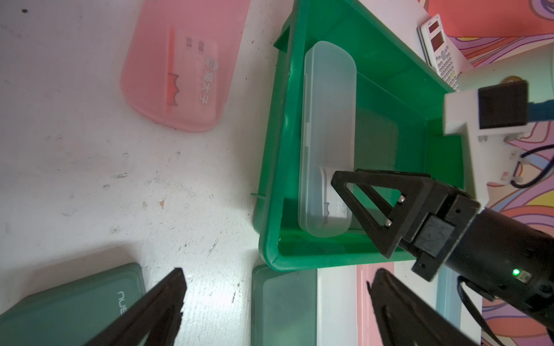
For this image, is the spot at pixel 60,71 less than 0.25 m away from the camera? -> Yes
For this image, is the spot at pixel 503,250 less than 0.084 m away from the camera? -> No
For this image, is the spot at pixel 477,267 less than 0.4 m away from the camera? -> Yes
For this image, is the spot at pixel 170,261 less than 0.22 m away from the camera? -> Yes
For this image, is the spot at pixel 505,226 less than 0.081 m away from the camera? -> No
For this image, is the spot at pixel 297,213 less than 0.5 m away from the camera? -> Yes
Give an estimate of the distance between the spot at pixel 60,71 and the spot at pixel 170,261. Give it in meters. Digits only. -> 0.151
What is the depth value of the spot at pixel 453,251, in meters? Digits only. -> 0.159
